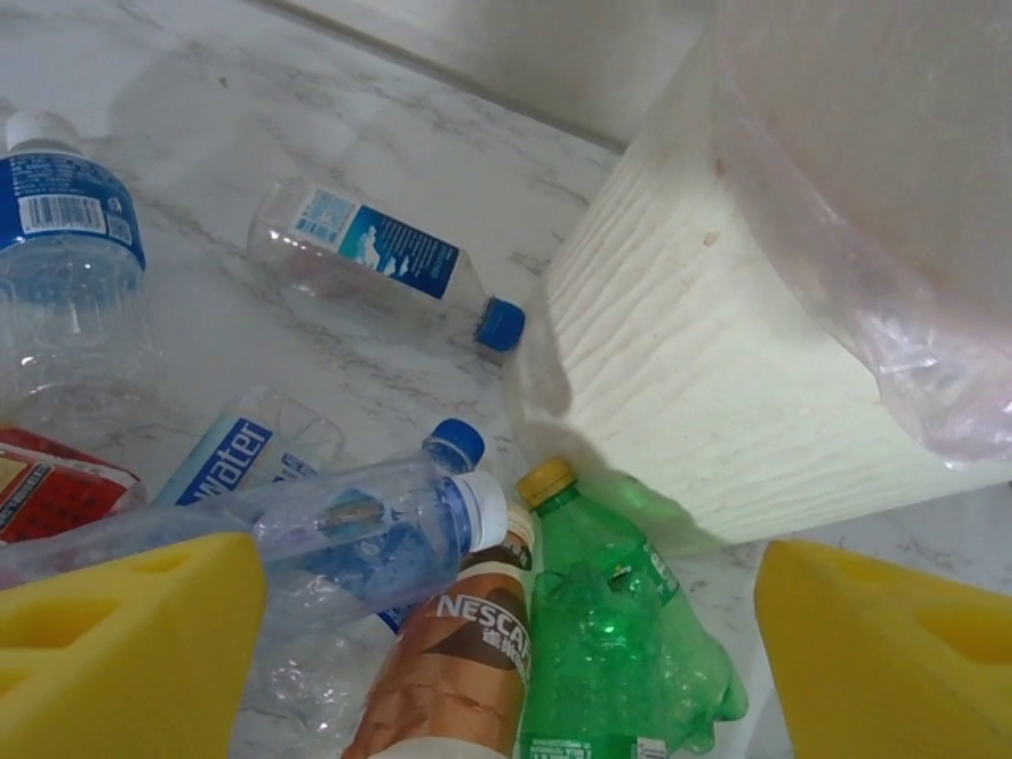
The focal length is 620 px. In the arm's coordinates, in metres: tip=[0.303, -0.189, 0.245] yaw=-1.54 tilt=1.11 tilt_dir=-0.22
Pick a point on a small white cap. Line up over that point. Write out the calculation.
Small white cap: pixel (29, 125)
Spot straight below the gripper: (300, 667)
Offset right in the image ≈ -0.168 m
Offset up in the image ≈ 0.229 m
Image right, in the arm's axes = (cos(yaw), sin(yaw)) = (cos(-1.54), sin(-1.54)) = (0.031, -1.000)
Image up, in the arm's axes = (-sin(yaw), cos(yaw)) = (1.000, 0.031)
Move = offset right × image right + offset up × image up = -0.168 × (0.031, -1.000) + 0.229 × (1.000, 0.031) = (0.224, 0.175) m
Goal = tip + move = (0.303, -0.189) + (0.224, 0.175) = (0.527, -0.014) m
Distance to move = √(0.224² + 0.175²) = 0.284 m
Lined up before moving (within 0.02 m)? 0.284 ≥ 0.02, so no
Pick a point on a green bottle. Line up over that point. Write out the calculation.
Green bottle: pixel (581, 530)
Spot straight below the gripper: (300, 667)
Offset right in the image ≈ 0.135 m
Offset up in the image ≈ 0.076 m
Image right, in the arm's axes = (cos(yaw), sin(yaw)) = (cos(-1.54), sin(-1.54)) = (0.031, -1.000)
Image up, in the arm's axes = (-sin(yaw), cos(yaw)) = (1.000, 0.031)
Move = offset right × image right + offset up × image up = 0.135 × (0.031, -1.000) + 0.076 × (1.000, 0.031) = (0.080, -0.133) m
Goal = tip + move = (0.303, -0.189) + (0.080, -0.133) = (0.383, -0.322) m
Distance to move = √(0.080² + (-0.133)²) = 0.155 m
Lined up before moving (within 0.02 m)? 0.155 ≥ 0.02, so no
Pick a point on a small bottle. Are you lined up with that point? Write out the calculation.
Small bottle: pixel (339, 249)
Spot straight below the gripper: (300, 667)
Offset right in the image ≈ -0.016 m (measured in the arm's xy plane; from this camera angle, the point appears right of the landing spot)
Offset up in the image ≈ 0.206 m
Image right, in the arm's axes = (cos(yaw), sin(yaw)) = (cos(-1.54), sin(-1.54)) = (0.031, -1.000)
Image up, in the arm's axes = (-sin(yaw), cos(yaw)) = (1.000, 0.031)
Move = offset right × image right + offset up × image up = -0.016 × (0.031, -1.000) + 0.206 × (1.000, 0.031) = (0.206, 0.022) m
Goal = tip + move = (0.303, -0.189) + (0.206, 0.022) = (0.509, -0.167) m
Distance to move = √(0.206² + 0.022²) = 0.207 m
Lined up (within 0.02 m)? 0.207 ≥ 0.02, so no
